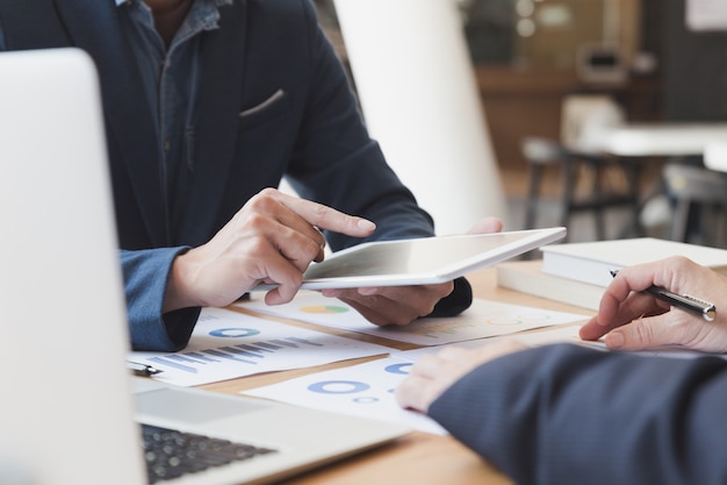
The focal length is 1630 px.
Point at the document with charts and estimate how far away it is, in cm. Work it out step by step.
Position in the image: (420, 329)
Endpoints: (239, 305), (584, 319)
Apparent size = sqrt((584 - 239)^2 + (319 - 305)^2) = 345 px
Actual size: about 29.6 cm
Depth = focal length * actual size / apparent size = 1630 * 29.6 / 345 = 139.8 cm
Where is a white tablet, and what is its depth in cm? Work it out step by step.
Position in the image: (420, 259)
Endpoints: (256, 287), (564, 234)
Apparent size = sqrt((564 - 256)^2 + (287 - 234)^2) = 313 px
Actual size: about 24.1 cm
Depth = focal length * actual size / apparent size = 1630 * 24.1 / 313 = 125.5 cm
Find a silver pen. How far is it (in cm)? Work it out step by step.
Position in the image: (683, 301)
Endpoints: (611, 273), (715, 314)
Apparent size = sqrt((715 - 611)^2 + (314 - 273)^2) = 112 px
Actual size: about 8.3 cm
Depth = focal length * actual size / apparent size = 1630 * 8.3 / 112 = 120.8 cm
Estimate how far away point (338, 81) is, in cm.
176.1
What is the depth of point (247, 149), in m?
1.664
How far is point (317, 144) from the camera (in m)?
1.729
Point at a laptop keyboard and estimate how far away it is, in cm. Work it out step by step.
Position in the image: (188, 453)
Endpoints: (144, 453), (274, 451)
Apparent size = sqrt((274 - 144)^2 + (453 - 451)^2) = 130 px
Actual size: about 7.7 cm
Depth = focal length * actual size / apparent size = 1630 * 7.7 / 130 = 96.5 cm
